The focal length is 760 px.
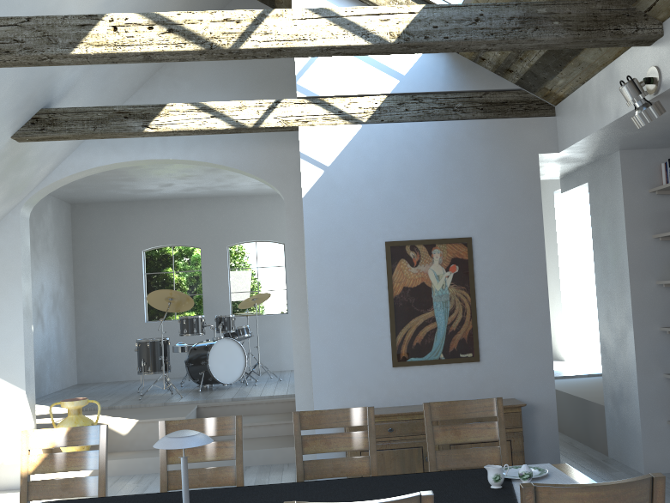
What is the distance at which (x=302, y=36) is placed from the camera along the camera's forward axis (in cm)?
445

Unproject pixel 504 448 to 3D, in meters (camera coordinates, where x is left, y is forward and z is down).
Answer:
(-0.96, 4.28, 1.12)

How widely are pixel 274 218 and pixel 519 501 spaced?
32.7 ft

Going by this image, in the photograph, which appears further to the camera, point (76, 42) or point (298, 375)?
point (298, 375)

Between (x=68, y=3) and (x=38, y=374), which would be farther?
(x=38, y=374)

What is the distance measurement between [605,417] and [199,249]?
763 cm

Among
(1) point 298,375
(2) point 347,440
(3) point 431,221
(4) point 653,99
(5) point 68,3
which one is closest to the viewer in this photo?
(2) point 347,440

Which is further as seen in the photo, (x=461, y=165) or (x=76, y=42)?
(x=461, y=165)

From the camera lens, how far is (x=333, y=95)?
6.44m

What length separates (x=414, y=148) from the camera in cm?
643

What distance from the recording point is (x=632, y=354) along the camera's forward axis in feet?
21.1

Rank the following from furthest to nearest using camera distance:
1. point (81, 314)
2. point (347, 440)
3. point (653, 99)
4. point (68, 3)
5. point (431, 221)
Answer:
point (81, 314) > point (431, 221) > point (68, 3) > point (653, 99) > point (347, 440)

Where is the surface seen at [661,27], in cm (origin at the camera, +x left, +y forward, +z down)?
(-197, 454, -136)

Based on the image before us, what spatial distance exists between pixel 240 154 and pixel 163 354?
11.1ft

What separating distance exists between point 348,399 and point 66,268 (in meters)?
7.48

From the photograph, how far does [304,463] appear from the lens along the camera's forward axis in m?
4.24

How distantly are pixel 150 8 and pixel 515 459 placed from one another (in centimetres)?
477

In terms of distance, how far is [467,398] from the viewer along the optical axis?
20.7ft

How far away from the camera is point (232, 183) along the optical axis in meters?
11.4

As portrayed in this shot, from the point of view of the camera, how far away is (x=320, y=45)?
4449mm

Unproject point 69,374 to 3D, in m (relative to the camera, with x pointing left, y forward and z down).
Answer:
(4.17, 12.08, 1.93)

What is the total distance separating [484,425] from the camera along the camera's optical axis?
434cm

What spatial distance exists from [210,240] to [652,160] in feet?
25.9
